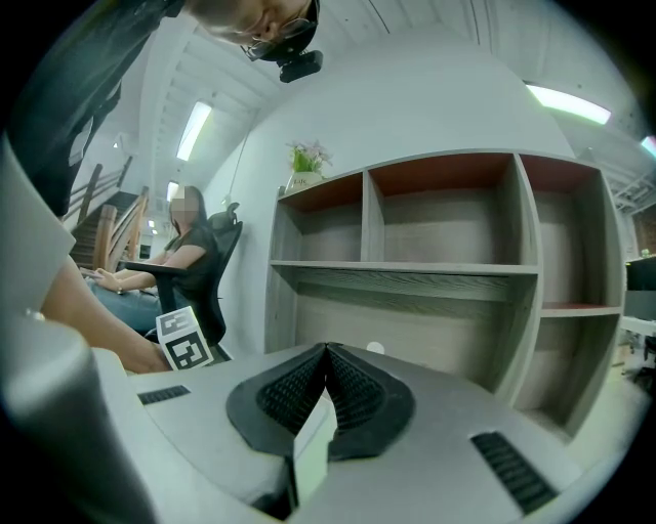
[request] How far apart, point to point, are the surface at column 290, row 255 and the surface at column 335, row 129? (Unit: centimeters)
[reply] 57.7 cm
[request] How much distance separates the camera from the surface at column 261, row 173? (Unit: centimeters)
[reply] 86.2 cm
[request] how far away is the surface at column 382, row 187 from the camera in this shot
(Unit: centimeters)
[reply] 35.9 cm
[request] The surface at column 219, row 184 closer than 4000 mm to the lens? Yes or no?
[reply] yes
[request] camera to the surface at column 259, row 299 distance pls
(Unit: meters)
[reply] 0.709 m
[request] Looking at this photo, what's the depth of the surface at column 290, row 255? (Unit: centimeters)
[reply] 52.9 cm
